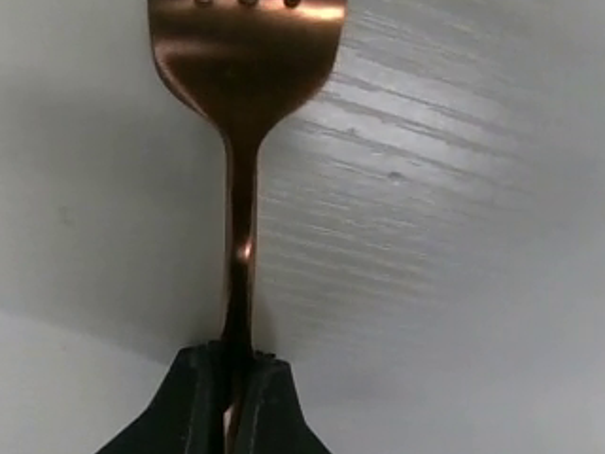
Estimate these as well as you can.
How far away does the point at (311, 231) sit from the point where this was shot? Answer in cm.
approximately 12.9cm
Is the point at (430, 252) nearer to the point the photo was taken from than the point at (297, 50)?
nope
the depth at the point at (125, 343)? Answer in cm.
approximately 13.9cm
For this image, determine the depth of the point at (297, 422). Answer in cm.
approximately 10.3cm
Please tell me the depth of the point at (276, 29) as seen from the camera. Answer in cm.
approximately 10.1cm
